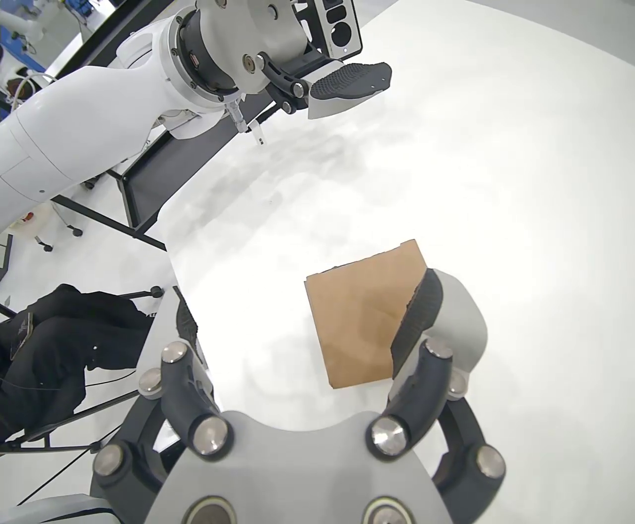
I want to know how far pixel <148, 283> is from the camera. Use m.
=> About 1.180 meters.
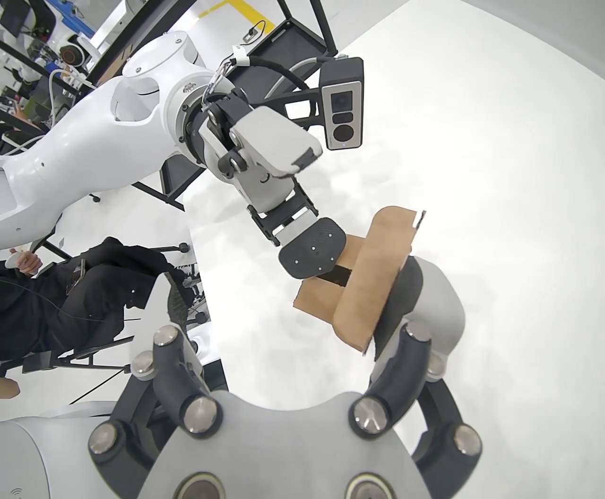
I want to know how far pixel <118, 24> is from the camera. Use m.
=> About 2.105 meters.
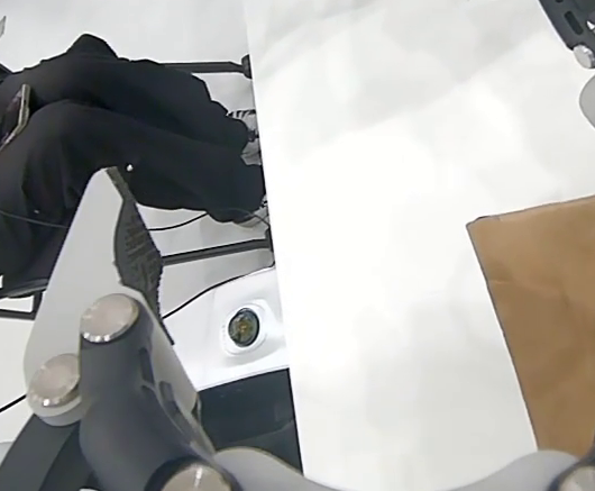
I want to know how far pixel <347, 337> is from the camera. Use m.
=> About 0.324 meters.
